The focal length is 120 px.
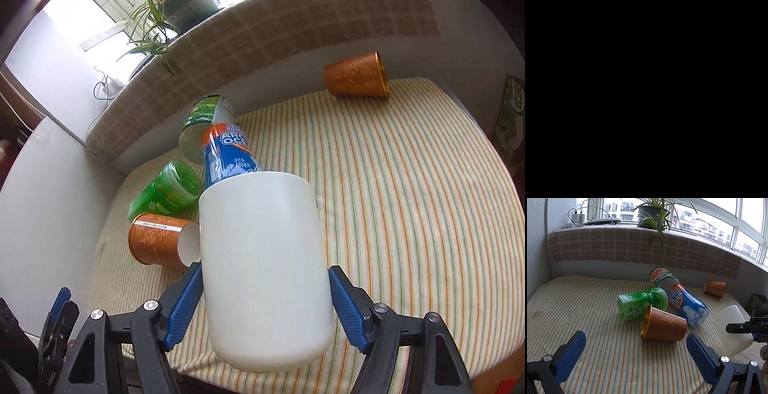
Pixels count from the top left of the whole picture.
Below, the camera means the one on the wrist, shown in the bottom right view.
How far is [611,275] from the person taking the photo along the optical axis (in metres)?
0.497

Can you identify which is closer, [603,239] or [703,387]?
[703,387]

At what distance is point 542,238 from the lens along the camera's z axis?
33.1 cm

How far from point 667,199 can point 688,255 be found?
87.7cm

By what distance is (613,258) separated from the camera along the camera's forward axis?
45.7cm

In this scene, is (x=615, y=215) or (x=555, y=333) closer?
(x=555, y=333)

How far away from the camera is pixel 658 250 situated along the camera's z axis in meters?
0.455

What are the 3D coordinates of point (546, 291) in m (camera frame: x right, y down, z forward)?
(-0.356, -0.018, 0.327)

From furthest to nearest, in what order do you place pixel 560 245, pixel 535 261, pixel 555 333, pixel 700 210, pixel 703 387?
1. pixel 700 210
2. pixel 560 245
3. pixel 535 261
4. pixel 555 333
5. pixel 703 387

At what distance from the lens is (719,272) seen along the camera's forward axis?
0.529 metres

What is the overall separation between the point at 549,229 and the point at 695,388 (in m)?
0.724

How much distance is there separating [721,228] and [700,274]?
1.133 meters

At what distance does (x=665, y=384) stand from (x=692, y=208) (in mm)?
1408

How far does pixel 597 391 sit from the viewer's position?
143 mm

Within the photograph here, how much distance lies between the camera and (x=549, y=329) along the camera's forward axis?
21.3 cm

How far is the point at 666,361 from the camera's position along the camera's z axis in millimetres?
218

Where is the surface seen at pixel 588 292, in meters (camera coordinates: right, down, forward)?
(-0.190, -0.011, 0.363)
